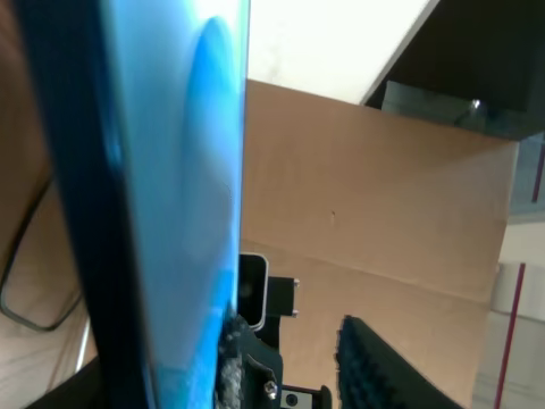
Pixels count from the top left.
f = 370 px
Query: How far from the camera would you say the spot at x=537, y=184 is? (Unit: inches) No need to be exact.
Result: roughly 94 inches
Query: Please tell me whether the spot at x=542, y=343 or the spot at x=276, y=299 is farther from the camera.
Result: the spot at x=542, y=343
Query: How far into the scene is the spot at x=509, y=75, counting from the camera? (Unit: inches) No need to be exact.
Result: roughly 34 inches
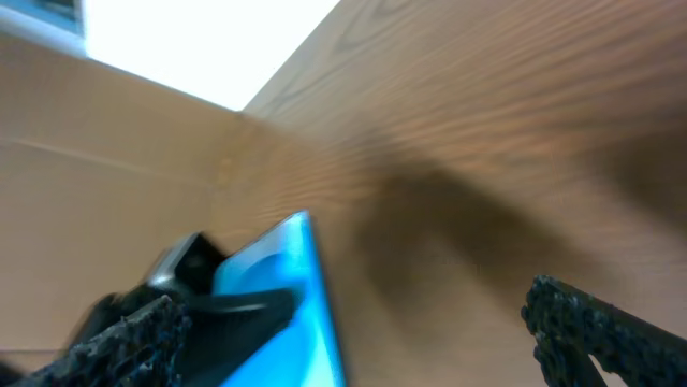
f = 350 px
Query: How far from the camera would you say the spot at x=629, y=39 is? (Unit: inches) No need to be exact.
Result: roughly 7 inches
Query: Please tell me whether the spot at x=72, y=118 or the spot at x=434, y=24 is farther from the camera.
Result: the spot at x=72, y=118
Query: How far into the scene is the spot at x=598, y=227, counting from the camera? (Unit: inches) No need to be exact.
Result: roughly 7 inches
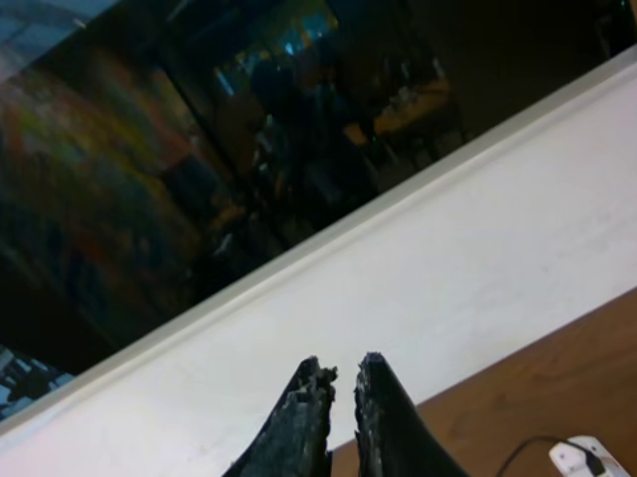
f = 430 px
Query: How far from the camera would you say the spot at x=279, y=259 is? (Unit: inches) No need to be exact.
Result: roughly 28 inches
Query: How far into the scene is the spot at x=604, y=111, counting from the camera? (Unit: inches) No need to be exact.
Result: roughly 25 inches
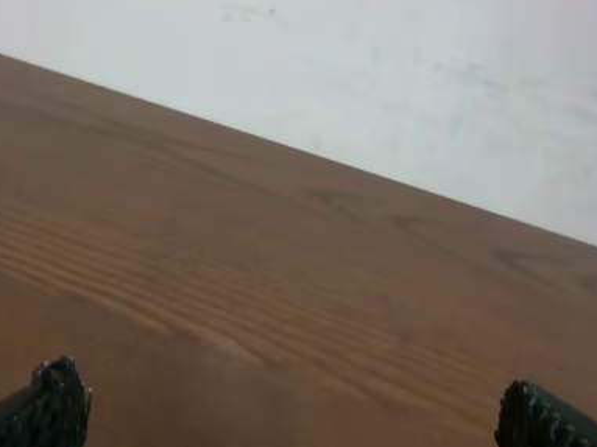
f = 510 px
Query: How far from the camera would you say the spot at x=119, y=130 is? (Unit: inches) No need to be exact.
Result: roughly 21 inches
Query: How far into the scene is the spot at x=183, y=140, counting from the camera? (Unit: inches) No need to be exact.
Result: roughly 22 inches
